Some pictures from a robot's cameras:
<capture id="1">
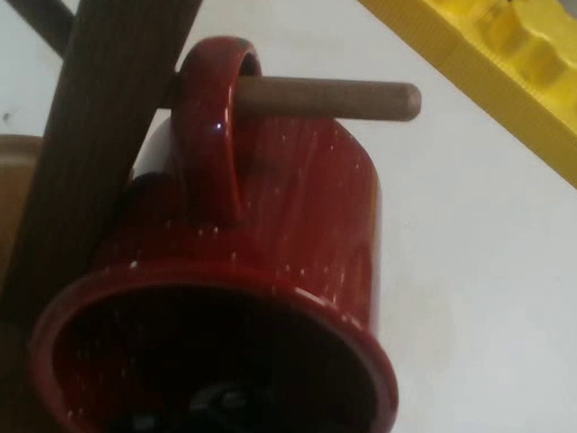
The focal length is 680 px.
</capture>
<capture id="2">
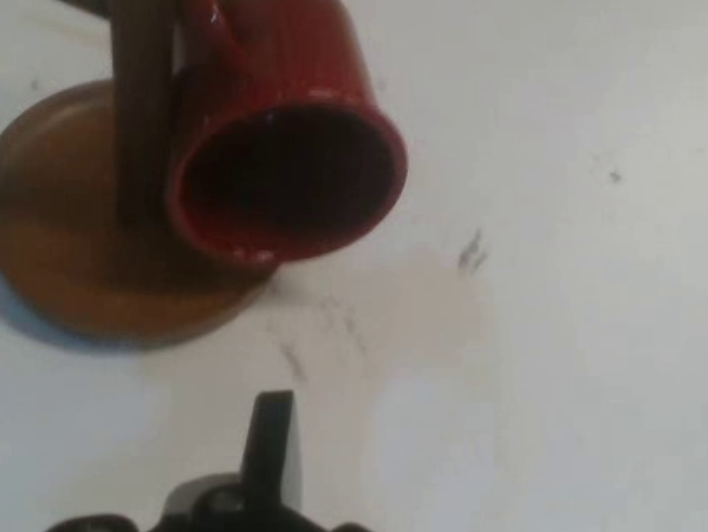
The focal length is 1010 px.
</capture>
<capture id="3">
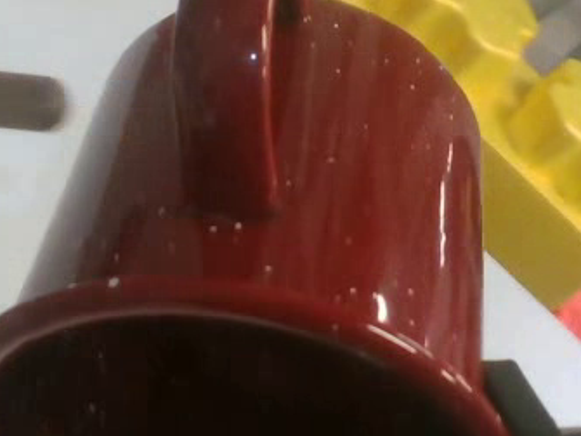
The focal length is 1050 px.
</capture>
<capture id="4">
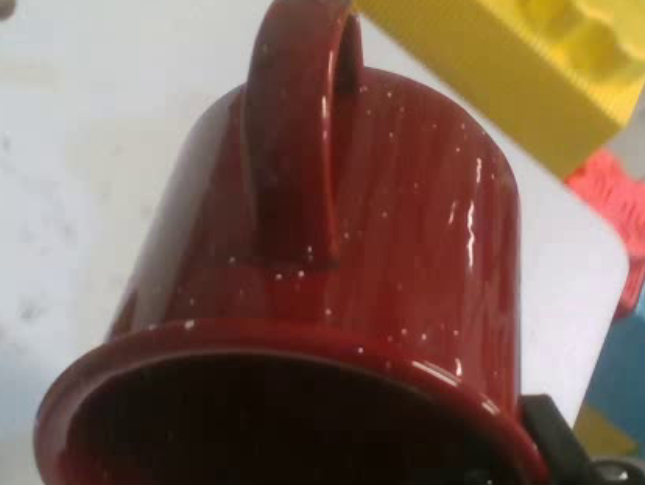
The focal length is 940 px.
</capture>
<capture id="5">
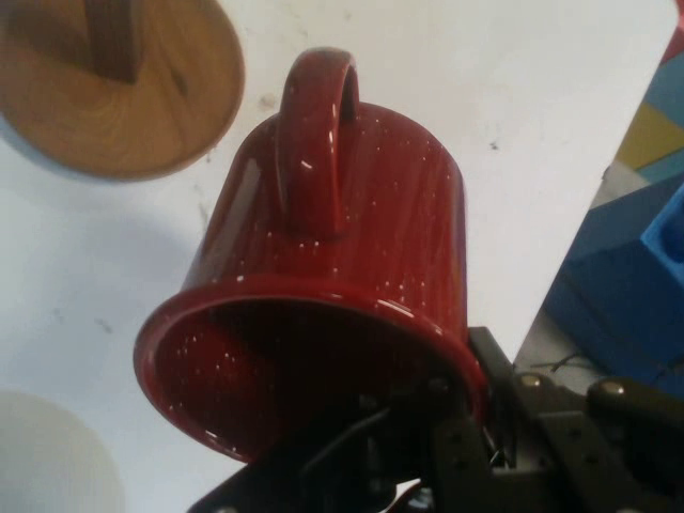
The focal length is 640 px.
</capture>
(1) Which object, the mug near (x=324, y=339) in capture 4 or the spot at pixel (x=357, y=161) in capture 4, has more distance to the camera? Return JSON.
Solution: {"answer": "spot at pixel (x=357, y=161) in capture 4"}
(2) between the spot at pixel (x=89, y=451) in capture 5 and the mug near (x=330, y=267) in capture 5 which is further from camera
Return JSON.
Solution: {"answer": "spot at pixel (x=89, y=451) in capture 5"}
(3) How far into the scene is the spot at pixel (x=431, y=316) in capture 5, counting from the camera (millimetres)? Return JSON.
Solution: {"answer_mm": 141}
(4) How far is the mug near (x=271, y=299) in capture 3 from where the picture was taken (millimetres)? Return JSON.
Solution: {"answer_mm": 133}
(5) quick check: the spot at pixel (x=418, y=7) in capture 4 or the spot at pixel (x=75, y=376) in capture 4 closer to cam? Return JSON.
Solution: {"answer": "spot at pixel (x=75, y=376) in capture 4"}
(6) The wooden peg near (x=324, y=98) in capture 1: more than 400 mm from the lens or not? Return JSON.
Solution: {"answer": false}
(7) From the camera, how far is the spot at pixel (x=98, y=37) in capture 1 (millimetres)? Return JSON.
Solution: {"answer_mm": 151}
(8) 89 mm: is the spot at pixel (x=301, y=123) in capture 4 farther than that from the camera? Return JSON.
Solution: {"answer": true}
